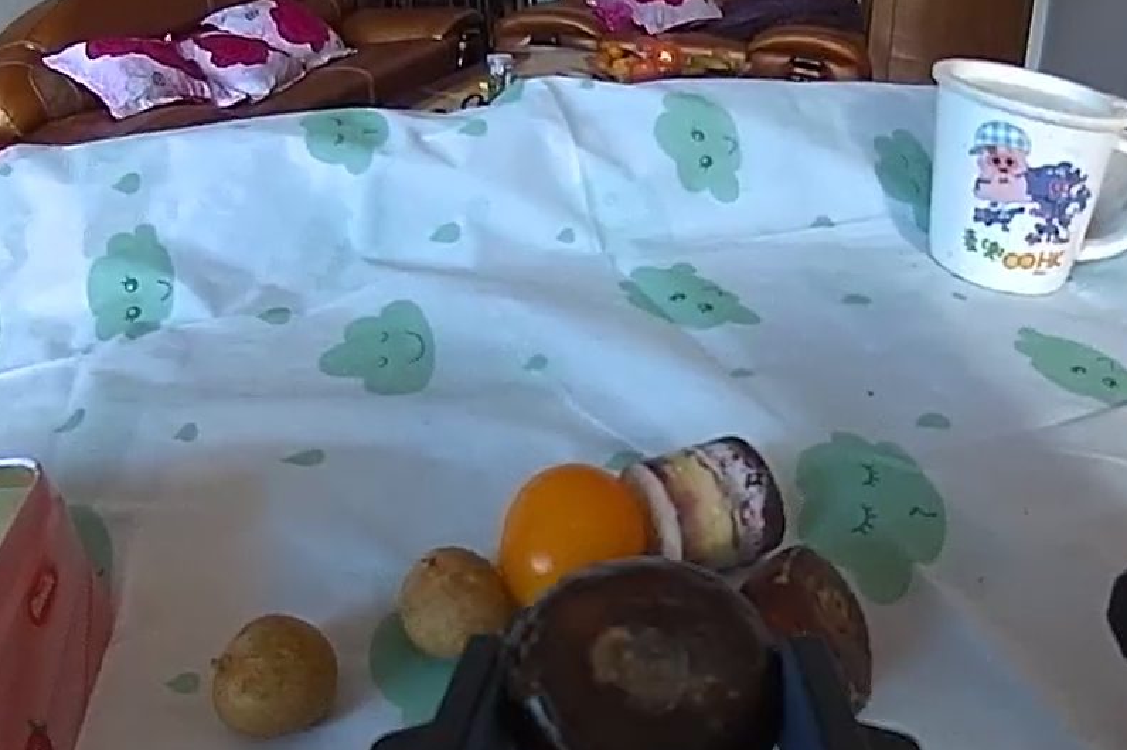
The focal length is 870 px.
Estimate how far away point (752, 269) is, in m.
0.382
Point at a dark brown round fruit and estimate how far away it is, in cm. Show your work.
Position in the image: (642, 684)
Endpoints: (508, 697), (777, 697)
Apparent span = 777 − 508 = 269 px
True span ≈ 3.5 cm
Distance = focal length × true span / apparent span = 870 × 3.5 / 269 = 11.3 cm
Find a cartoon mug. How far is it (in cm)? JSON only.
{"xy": [1042, 186], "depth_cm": 34.8}
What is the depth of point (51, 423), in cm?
26.7
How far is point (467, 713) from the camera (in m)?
0.097
